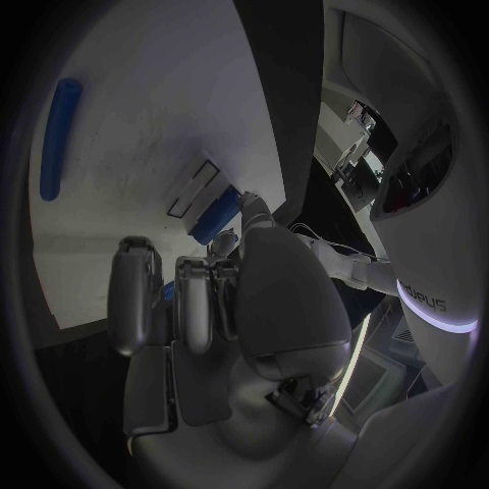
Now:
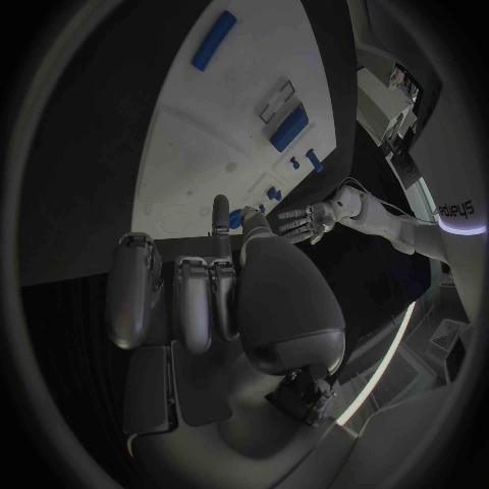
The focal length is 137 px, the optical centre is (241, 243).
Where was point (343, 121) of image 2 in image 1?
[295, 176]
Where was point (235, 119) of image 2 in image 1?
[136, 220]
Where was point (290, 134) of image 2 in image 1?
[216, 228]
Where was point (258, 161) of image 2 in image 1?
[183, 245]
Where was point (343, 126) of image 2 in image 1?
[294, 180]
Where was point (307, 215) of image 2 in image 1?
hidden
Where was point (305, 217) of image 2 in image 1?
hidden
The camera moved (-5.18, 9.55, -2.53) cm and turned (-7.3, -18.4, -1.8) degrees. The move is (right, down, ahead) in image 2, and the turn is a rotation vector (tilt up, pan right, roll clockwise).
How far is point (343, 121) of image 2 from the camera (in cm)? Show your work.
Same point in image 1: (295, 176)
Lens distortion: too large to triangulate
Depth ~ 22.4 cm
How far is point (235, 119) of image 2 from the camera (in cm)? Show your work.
Same point in image 1: (136, 220)
Lens distortion: too large to triangulate
Depth ~ 15.2 cm
